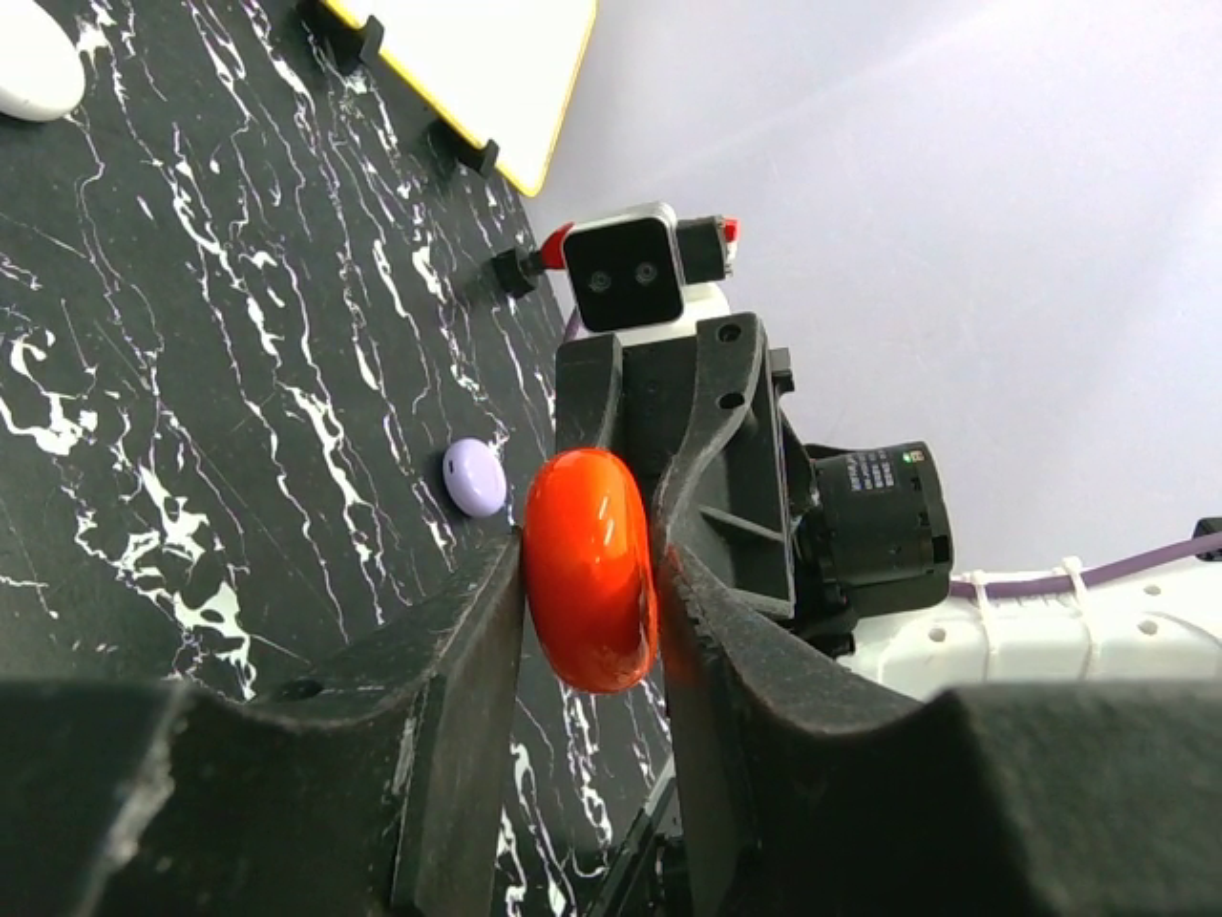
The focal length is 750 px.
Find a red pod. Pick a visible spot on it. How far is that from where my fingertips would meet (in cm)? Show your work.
Where the fingertips would meet: at (588, 559), depth ~ 14.9 cm
Red pod: at (592, 597), depth ~ 13.5 cm
Forward = object depth - fingertip depth = 13.5 - 14.9 = -1.4 cm
Right of the fingertips ~ 0.1 cm
Down from the fingertips ~ 0.5 cm
Total distance = sqrt(forward**2 + right**2 + down**2) = sqrt((-1.4)**2 + 0.1**2 + 0.5**2) = 1.5 cm
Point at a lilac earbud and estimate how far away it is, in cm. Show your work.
Location: (472, 472)
Edges: (456, 441), (492, 513)
Size in pixels = sqrt((492 - 456)**2 + (513 - 441)**2) = 80 px
Real size ~ 4.9 cm
Distance from the camera = focal length * real size / size in pixels = 750 * 4.9 / 80 = 45.9 cm
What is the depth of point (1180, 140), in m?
0.587
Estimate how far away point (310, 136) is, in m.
0.441
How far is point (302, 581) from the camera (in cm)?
32.4
